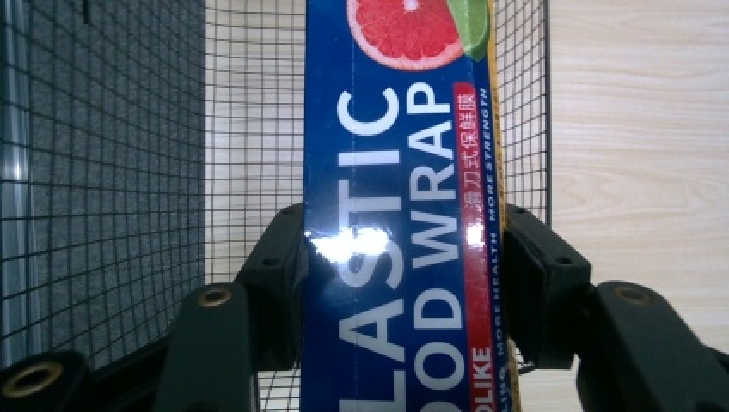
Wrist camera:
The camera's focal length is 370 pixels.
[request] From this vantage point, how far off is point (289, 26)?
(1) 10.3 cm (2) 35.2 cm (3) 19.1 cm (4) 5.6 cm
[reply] (2) 35.2 cm
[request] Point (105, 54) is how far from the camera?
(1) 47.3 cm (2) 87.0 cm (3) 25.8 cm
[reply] (2) 87.0 cm
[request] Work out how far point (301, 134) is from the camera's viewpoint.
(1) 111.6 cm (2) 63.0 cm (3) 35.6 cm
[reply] (3) 35.6 cm
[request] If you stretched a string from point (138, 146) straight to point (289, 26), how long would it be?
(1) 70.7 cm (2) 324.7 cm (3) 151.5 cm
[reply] (1) 70.7 cm
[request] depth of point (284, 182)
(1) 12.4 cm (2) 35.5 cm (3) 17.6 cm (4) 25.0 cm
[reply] (2) 35.5 cm
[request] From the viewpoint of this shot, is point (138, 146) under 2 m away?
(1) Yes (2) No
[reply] (1) Yes
